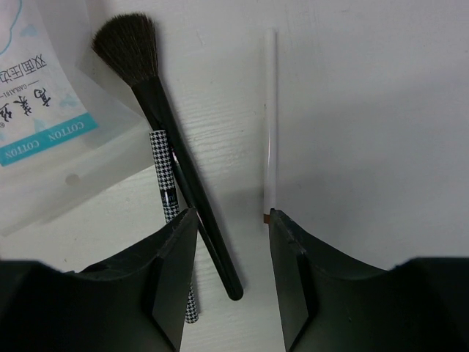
Let me know the depth of the black round brush at pixel [173, 155]. Answer in centimeters.
Answer:
About 17.7cm
How far apart sideways are the gripper tips and the houndstooth-patterned pencil at pixel [163, 168], and in what direction in centimeters?
Answer:
4.1cm left
Does the extended centerline of the gripper come within 1.6cm of the black round brush at pixel [173, 155]? Write 1 for yes and 0 for no.
Answer:
0
Would a 8cm advance of the TCP along its approach vector fall short of the houndstooth-patterned pencil at pixel [163, 168]? Write 1 for yes and 0 for no.
Answer:
0
How far ahead of your fingertips is the thin white pencil at pixel [270, 117], counting only the way the gripper faces in centimeters?
Answer:
About 6.4cm
In which direction and by how much should the end effector translate sideways to align with the thin white pencil at pixel [270, 117] in centimeters?
Answer:
2.4cm right
